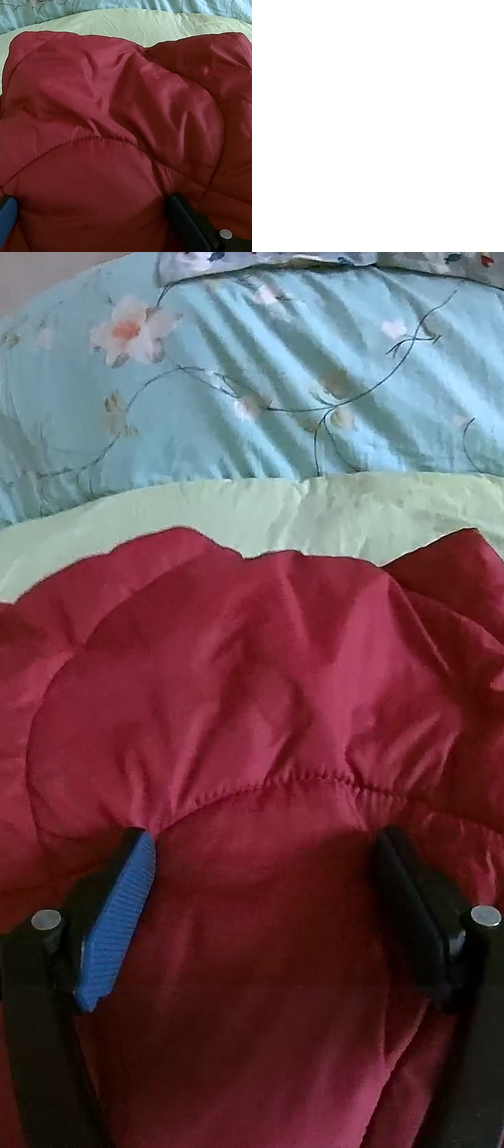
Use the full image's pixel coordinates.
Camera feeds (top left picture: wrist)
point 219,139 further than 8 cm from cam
Yep
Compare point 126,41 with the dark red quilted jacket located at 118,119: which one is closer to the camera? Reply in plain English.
Comparing point 126,41 with the dark red quilted jacket located at 118,119, the nearer to the camera is the dark red quilted jacket located at 118,119.
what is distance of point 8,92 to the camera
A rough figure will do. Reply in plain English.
The depth of point 8,92 is 13 cm.
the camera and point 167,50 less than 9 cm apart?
Nope
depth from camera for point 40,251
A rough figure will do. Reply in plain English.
The range from the camera to point 40,251 is 8 cm.
